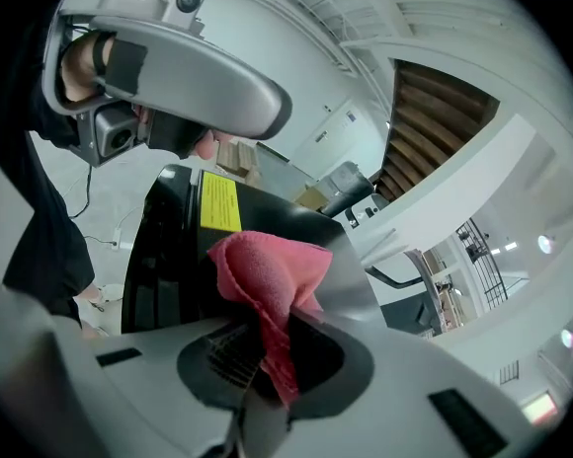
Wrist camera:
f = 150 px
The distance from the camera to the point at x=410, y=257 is 0.99 metres.
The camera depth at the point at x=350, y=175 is 2.07 metres.
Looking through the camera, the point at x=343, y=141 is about 3.27 metres away.
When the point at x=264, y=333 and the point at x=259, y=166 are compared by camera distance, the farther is the point at x=259, y=166.
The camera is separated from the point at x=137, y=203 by 1.13 metres.
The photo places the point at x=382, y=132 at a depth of 3.10 metres.
